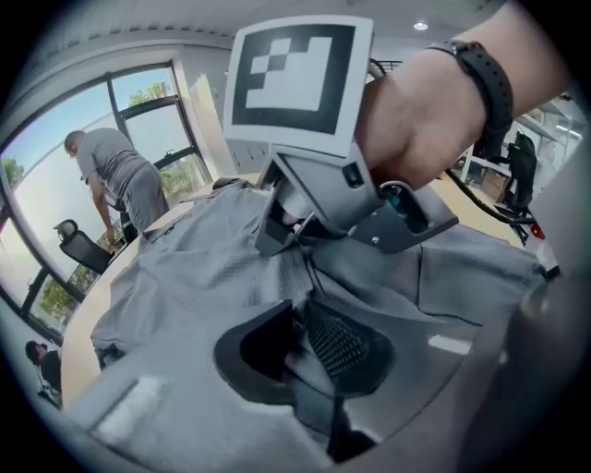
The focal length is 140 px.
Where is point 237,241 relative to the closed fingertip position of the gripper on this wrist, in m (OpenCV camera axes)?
(-0.087, -0.042, 0.066)

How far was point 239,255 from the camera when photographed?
6.29 inches

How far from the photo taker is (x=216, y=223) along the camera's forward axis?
0.232 m

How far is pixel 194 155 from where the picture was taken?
67.95 inches

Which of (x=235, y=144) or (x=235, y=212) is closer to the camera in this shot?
(x=235, y=212)

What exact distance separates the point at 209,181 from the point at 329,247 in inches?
99.50

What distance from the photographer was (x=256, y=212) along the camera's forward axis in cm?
22.6

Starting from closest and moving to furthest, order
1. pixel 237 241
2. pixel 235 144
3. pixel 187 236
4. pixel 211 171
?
pixel 237 241 < pixel 187 236 < pixel 235 144 < pixel 211 171

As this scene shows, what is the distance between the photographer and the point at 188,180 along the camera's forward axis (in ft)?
5.893

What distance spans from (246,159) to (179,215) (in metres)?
1.728

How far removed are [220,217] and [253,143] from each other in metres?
2.041

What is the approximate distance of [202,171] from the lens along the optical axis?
6.172ft

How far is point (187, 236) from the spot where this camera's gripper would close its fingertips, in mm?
242

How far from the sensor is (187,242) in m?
0.213

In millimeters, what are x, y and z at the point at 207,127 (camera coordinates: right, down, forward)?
(-1134, -1339, 1325)

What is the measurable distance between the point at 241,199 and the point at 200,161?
230.5cm

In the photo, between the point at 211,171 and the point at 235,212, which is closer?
the point at 235,212

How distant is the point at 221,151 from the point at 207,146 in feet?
0.983

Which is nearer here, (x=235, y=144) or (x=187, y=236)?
(x=187, y=236)

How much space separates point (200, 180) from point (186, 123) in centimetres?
93.4

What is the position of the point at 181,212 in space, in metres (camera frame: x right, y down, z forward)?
(-0.373, -0.064, 0.371)

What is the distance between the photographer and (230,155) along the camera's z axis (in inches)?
59.37

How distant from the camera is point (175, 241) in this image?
0.688ft

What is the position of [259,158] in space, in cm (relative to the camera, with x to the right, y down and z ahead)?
(-56.7, -113.8, 194.5)

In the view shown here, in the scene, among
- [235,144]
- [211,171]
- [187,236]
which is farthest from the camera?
[211,171]
